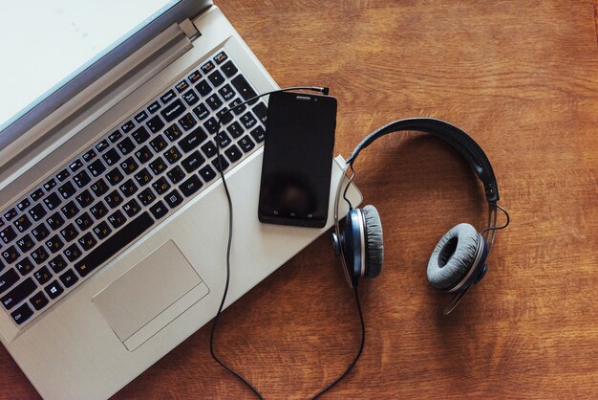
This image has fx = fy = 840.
(1) Does the black headphone seen at x=449, y=250 fit in 9 cm of space side to side? Answer yes or no.
Solution: No.
(2) Teleop here, how wide is the black smartphone seen at x=297, y=159 so I can set the jaws in cm? Tell me briefly.
Solution: I'd estimate 7.5 cm.
(3) Estimate the distance from the camera to the black headphone seen at x=449, y=250. Give it in cm. Tell me briefly.
Solution: It's 94.2 cm away.
